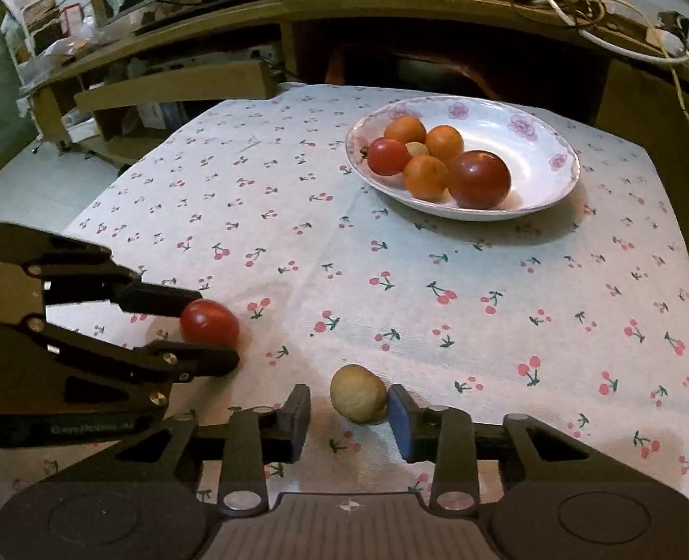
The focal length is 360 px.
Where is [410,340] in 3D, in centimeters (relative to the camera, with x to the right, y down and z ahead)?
(3.5, 3.1, 18.7)

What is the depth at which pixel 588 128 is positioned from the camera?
32.2 centimetres

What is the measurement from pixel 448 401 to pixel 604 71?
40.4 centimetres

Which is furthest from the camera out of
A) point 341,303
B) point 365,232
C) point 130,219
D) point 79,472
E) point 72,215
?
point 72,215

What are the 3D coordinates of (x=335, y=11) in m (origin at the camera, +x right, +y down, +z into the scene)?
(-0.012, -0.326, 0.351)

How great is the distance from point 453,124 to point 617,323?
0.760 feet

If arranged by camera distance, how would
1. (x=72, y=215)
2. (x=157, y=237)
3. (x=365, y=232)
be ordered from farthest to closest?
(x=72, y=215)
(x=157, y=237)
(x=365, y=232)

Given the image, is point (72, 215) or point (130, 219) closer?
point (130, 219)

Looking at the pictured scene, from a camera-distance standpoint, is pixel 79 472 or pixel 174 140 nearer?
pixel 79 472

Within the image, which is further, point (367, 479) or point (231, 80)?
point (231, 80)

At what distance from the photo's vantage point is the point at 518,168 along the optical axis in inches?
10.50

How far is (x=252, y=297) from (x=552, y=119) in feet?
1.194

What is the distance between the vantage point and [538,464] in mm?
60

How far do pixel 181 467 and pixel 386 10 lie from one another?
44.8 centimetres

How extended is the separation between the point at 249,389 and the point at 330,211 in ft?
0.476

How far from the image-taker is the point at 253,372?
18.7 cm

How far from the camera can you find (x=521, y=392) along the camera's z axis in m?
0.157

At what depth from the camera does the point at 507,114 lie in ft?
0.951

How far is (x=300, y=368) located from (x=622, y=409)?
0.174 m

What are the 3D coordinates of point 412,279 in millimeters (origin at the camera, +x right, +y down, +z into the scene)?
(41, 0, 215)

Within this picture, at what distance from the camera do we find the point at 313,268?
232 millimetres

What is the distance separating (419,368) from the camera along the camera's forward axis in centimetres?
17.5

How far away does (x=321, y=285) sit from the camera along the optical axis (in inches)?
8.70
